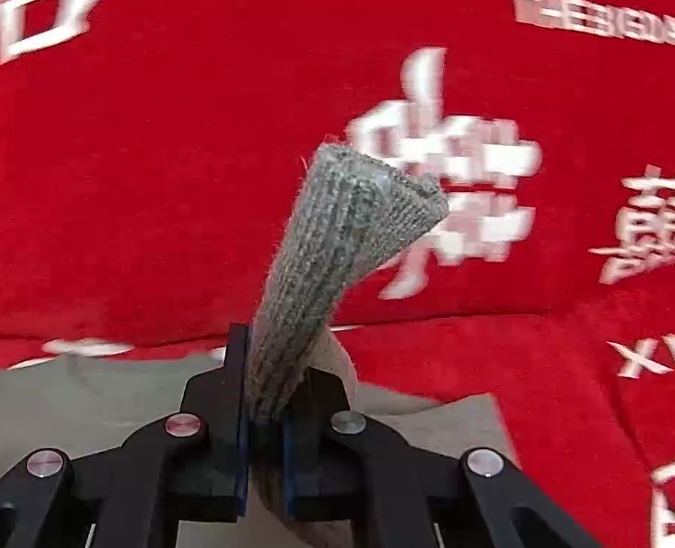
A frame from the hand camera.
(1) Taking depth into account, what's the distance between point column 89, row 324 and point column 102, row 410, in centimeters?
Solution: 9.4
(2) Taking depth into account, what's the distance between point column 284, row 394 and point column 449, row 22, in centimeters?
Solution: 36.3
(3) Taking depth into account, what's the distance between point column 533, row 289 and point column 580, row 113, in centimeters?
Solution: 18.9
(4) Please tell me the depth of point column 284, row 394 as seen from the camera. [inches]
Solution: 3.5
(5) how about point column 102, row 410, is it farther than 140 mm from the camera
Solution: yes
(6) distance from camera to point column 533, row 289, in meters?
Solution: 0.450
